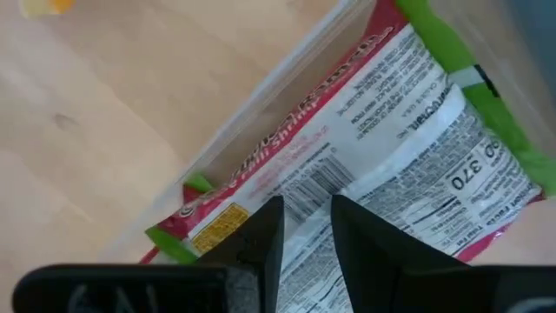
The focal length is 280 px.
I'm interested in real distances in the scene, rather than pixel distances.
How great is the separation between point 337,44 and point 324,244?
0.278 ft

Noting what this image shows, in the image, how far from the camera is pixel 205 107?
0.14m

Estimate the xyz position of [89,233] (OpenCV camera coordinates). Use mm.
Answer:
(-137, 54, 202)

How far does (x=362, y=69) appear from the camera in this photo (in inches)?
4.01

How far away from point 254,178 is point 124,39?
0.09 metres

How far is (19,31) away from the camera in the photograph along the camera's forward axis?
137 millimetres

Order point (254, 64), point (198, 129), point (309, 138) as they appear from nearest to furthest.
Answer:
point (309, 138), point (254, 64), point (198, 129)

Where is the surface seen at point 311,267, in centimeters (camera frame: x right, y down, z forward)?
(1.4, 4.6, 11.9)

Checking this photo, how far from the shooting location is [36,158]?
0.17m

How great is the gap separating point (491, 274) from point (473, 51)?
0.11 metres

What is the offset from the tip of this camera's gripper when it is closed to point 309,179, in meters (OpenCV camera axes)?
(0.002, -0.011, 0.002)

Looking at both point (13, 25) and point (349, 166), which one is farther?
point (13, 25)

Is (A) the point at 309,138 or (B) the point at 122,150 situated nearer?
(A) the point at 309,138

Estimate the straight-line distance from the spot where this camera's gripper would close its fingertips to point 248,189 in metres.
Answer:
0.02

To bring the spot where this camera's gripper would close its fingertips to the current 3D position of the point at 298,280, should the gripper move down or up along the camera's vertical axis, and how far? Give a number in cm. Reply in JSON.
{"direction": "down", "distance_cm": 3.3}

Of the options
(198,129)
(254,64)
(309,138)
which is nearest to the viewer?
(309,138)

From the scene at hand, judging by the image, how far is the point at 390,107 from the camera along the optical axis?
102mm

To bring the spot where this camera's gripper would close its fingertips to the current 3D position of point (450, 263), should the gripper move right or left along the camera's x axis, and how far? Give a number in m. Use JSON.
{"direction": "right", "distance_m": 0.025}

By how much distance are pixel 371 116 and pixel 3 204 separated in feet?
0.84

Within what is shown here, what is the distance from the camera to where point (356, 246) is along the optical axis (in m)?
0.08

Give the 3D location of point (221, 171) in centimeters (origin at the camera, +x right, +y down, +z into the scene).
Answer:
(-3.2, 0.7, 15.9)

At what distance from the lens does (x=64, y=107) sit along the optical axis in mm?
154

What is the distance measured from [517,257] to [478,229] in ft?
0.27

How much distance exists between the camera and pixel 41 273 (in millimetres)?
35

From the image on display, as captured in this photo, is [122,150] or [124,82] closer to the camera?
[124,82]

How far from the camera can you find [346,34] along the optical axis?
11.7cm

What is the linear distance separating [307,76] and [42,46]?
0.13 m
